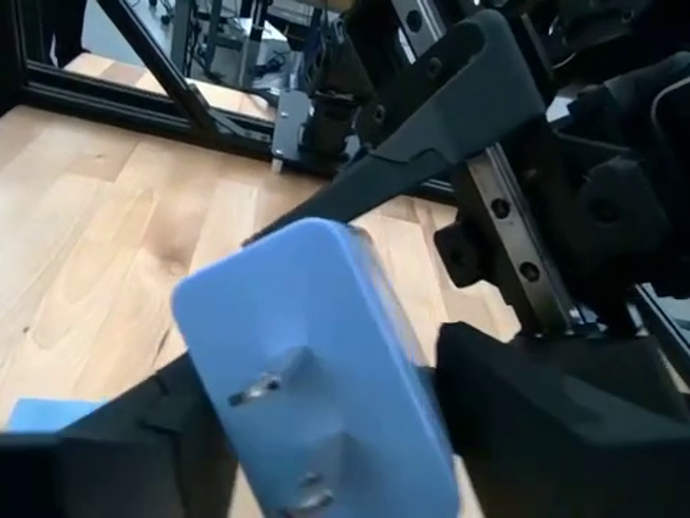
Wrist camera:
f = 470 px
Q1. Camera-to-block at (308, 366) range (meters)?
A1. About 0.064 meters from the camera.

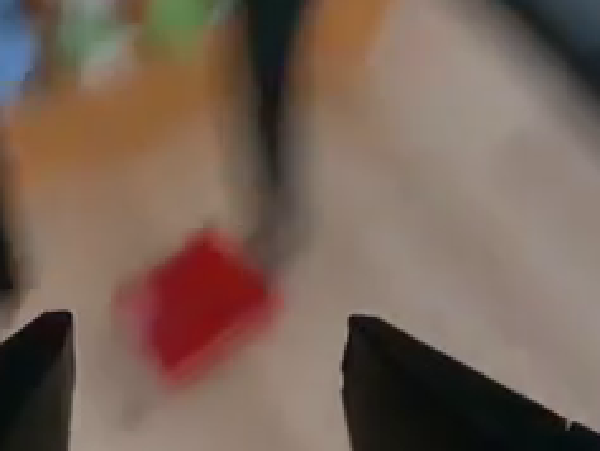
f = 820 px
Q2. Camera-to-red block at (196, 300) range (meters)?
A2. About 0.329 meters from the camera.

